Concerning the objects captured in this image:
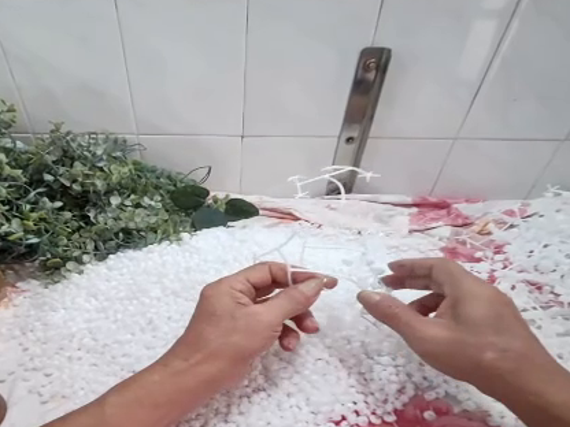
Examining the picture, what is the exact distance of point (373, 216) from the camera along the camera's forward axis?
0.652 m

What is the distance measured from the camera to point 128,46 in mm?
585

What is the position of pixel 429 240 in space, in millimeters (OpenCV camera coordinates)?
(185, 55, 617)

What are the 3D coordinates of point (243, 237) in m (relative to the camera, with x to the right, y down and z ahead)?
(-0.048, 0.041, 0.506)

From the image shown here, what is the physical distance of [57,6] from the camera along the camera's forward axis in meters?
0.554

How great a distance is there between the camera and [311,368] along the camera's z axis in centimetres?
34.0

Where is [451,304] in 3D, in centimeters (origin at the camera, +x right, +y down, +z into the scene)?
(11.1, 8.5, 30.6)

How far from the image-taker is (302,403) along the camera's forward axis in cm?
31.1

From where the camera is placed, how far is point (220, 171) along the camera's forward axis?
684mm

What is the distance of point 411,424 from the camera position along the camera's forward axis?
319 mm

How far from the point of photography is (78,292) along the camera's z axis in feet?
1.340

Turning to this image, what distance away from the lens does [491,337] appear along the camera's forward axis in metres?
0.274

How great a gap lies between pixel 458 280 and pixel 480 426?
0.517 ft
